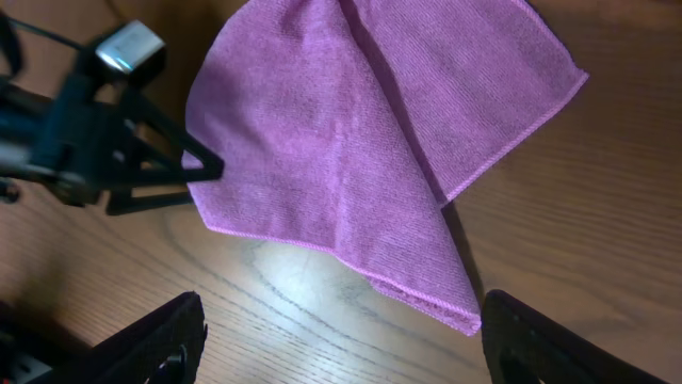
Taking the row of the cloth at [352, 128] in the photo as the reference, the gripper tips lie below it.
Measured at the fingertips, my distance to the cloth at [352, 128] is 17.0 centimeters.
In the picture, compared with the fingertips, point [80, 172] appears higher.
